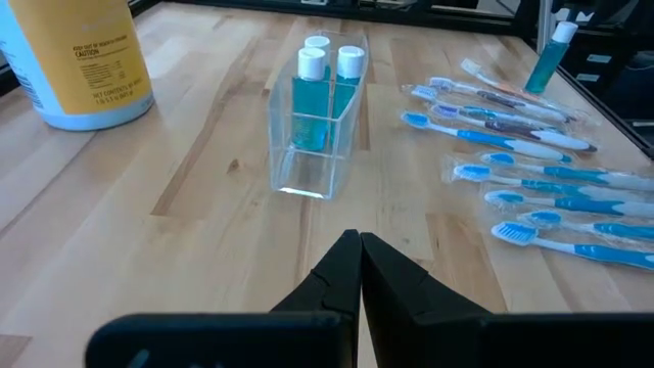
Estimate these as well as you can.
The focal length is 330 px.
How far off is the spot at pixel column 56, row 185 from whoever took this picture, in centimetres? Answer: It's roughly 29.9 centimetres from the lens.
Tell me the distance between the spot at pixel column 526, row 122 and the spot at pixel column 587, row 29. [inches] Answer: Estimated: 18.0 inches.
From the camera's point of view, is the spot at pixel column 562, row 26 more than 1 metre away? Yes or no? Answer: no
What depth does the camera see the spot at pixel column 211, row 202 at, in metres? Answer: Its depth is about 0.297 metres.
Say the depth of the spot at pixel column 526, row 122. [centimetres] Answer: Around 41.4 centimetres.
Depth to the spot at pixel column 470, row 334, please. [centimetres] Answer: Somewhere near 3.9 centimetres.
